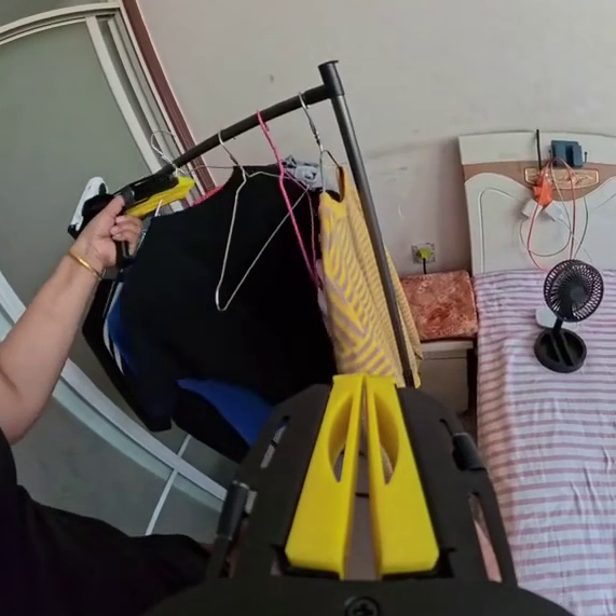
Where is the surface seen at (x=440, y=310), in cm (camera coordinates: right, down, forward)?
(63.3, -0.9, 137.9)

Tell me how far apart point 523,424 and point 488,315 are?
1.879 ft

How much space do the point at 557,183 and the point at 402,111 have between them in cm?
77.8

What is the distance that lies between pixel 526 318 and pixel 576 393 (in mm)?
420

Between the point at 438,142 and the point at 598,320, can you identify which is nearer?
the point at 598,320

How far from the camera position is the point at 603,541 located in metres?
0.38

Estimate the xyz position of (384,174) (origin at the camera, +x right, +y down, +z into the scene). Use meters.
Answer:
(0.372, -0.718, 1.527)

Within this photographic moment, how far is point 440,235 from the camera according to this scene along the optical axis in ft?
5.18

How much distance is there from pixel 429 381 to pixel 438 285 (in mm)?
514

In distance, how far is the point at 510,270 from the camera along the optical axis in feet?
4.39

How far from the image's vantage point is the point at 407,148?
139.2 cm

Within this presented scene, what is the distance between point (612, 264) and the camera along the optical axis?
1.04 meters

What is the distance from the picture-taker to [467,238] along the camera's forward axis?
150.2 cm

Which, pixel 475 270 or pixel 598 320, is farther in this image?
pixel 475 270

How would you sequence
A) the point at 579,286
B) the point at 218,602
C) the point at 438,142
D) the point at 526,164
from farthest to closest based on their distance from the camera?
1. the point at 438,142
2. the point at 526,164
3. the point at 579,286
4. the point at 218,602

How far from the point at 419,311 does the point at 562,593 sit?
129.9 centimetres

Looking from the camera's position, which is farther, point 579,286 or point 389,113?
point 389,113

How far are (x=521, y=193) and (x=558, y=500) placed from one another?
1272 mm

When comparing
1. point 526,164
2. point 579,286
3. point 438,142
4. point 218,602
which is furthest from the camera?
point 438,142

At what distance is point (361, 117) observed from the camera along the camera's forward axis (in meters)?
1.39

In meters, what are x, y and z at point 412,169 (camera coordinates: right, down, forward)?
(0.497, -0.727, 1.448)

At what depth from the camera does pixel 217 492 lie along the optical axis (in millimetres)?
1438

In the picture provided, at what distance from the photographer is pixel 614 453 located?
0.54m
